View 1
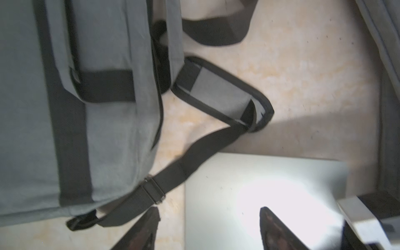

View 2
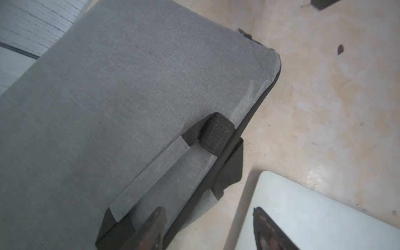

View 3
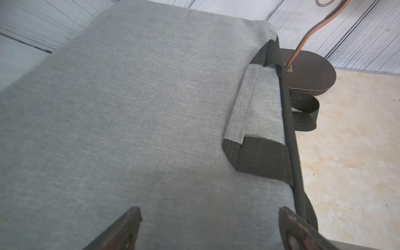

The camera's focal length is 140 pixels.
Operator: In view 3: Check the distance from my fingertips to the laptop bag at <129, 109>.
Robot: Around 0.124 meters, I'd say.
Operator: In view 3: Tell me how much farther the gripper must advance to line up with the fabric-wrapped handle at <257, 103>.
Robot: That'd be 0.095 meters.
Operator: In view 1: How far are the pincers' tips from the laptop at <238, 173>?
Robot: The fingertips are 0.139 meters from the laptop at <238, 173>.
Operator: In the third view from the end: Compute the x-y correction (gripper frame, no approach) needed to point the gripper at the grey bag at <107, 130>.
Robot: Needs 0.108 meters left and 0.016 meters up to point at the grey bag at <107, 130>.
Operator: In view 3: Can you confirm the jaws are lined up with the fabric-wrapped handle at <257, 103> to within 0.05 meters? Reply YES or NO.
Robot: NO
